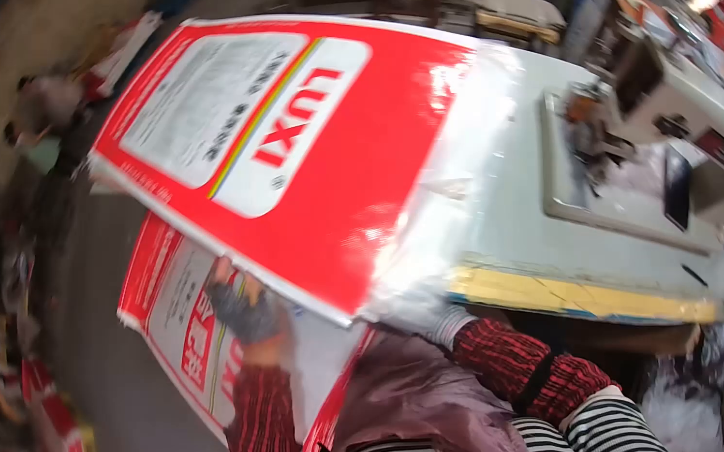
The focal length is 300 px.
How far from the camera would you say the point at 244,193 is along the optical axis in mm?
478

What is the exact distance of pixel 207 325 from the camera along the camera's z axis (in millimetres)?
635

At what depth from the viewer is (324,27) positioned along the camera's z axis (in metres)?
0.574

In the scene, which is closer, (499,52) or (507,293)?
(507,293)

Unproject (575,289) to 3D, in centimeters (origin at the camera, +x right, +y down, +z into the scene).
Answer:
(33.1, 9.6, 36.6)

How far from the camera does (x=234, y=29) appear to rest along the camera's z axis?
0.643 metres

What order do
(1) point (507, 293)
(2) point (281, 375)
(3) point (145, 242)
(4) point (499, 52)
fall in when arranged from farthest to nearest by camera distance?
1. (3) point (145, 242)
2. (4) point (499, 52)
3. (1) point (507, 293)
4. (2) point (281, 375)

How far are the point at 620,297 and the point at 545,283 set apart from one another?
16.0 cm

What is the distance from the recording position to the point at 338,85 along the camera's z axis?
1.691ft

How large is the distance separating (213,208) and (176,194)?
9.6 centimetres

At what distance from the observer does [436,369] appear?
435 millimetres

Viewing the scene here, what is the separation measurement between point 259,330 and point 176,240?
0.768 m

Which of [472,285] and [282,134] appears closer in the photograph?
[472,285]

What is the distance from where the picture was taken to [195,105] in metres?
0.568

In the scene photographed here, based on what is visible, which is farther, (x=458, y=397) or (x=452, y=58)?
(x=452, y=58)

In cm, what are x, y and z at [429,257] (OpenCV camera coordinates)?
(9.8, 4.6, 42.4)

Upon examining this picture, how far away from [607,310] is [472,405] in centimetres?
27.6

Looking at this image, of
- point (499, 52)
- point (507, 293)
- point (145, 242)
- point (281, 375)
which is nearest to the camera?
point (281, 375)

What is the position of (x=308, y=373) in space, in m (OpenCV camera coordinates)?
(-0.102, 0.267, 0.487)

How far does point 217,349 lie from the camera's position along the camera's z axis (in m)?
0.609

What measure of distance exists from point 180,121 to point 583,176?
807 mm

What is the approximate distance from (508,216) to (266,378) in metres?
0.419

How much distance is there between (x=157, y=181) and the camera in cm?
52.6
